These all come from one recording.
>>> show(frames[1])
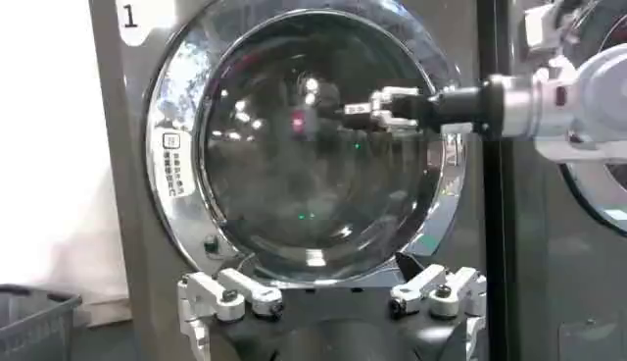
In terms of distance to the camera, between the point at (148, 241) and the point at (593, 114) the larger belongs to the point at (148, 241).
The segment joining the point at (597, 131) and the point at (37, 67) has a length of 1551mm.
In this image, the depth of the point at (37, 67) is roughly 1150mm.
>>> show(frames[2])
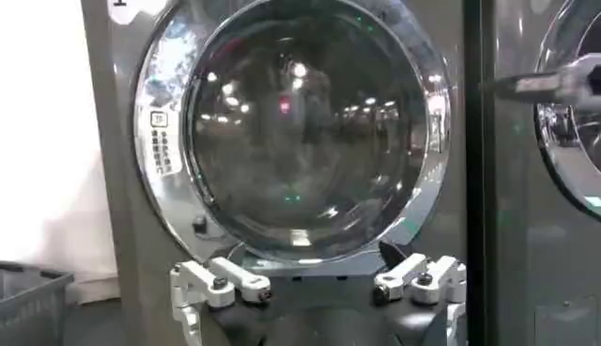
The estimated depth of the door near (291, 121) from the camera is 576mm.
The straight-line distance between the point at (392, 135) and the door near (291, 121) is 196mm.
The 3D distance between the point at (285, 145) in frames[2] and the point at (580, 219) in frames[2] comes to 670mm.
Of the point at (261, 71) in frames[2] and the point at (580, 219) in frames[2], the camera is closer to the point at (261, 71) in frames[2].
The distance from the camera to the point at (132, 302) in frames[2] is 516mm.
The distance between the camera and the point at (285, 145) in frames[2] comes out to 582mm.
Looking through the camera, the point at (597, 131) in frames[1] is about 292mm away.
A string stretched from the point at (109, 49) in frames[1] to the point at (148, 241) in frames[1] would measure 302mm.
